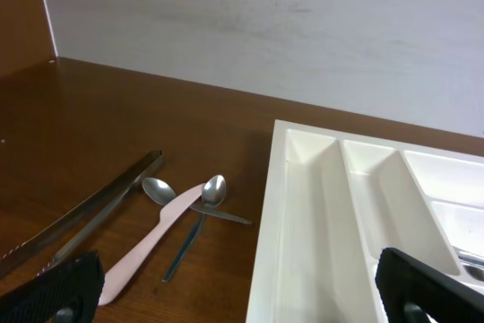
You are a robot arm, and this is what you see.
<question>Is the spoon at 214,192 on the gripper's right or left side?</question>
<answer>Should be left.</answer>
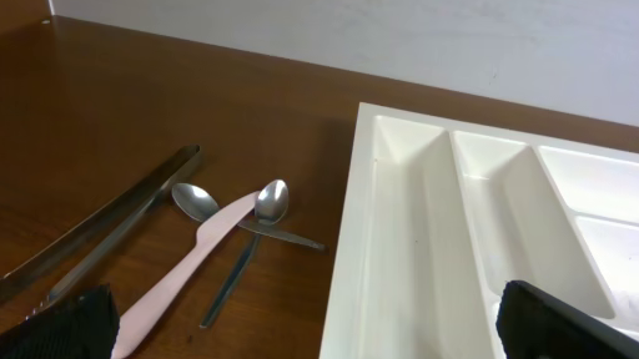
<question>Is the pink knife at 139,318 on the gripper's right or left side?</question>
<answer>Should be left.</answer>
